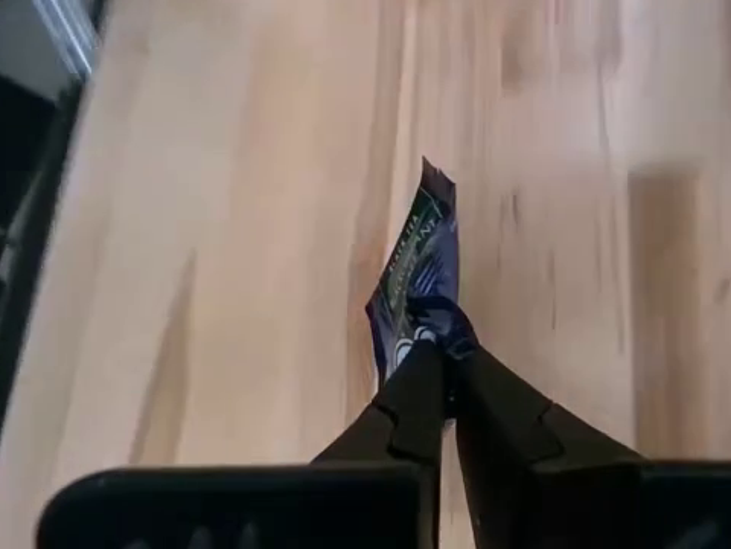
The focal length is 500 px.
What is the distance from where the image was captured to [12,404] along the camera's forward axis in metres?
0.28

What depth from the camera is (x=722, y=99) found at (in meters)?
0.15

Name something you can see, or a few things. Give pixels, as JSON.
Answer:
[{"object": "dark blue tea sachet", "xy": [414, 272]}]

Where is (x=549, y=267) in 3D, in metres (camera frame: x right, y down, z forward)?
(0.062, -0.002, 0.163)

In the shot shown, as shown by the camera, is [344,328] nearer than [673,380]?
No

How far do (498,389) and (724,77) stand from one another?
0.14 metres

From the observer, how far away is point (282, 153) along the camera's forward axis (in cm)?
23.6

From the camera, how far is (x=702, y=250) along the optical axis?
0.14 metres

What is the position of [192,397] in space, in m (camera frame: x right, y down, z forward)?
(-0.075, 0.054, 0.224)

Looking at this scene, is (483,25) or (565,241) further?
(483,25)

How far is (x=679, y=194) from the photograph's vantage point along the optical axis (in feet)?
0.49

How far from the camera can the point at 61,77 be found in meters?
0.34

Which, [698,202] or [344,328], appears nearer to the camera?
[698,202]

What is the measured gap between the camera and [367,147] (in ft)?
0.70

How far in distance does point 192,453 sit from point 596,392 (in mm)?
164

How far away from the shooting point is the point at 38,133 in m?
0.33

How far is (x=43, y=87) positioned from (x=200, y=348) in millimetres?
233

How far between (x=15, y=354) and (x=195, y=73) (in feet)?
0.61
